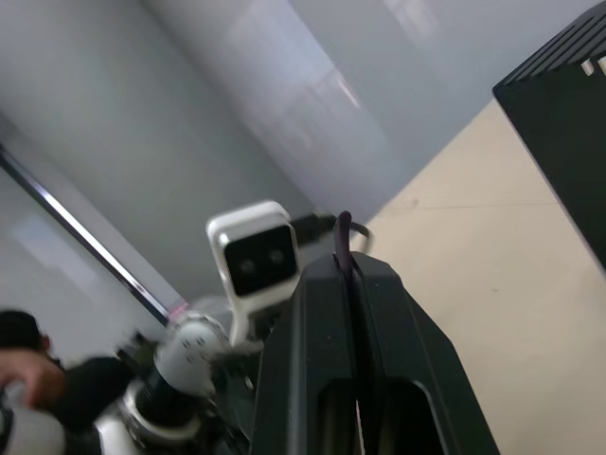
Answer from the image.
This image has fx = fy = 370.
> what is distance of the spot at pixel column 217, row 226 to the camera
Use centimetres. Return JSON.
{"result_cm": 20.5}
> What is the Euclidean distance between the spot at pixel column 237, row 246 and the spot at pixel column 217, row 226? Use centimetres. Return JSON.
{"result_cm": 1.7}
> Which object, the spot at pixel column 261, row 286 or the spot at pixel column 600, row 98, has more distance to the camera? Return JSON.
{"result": "spot at pixel column 261, row 286"}
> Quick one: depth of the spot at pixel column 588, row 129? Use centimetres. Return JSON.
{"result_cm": 16.9}
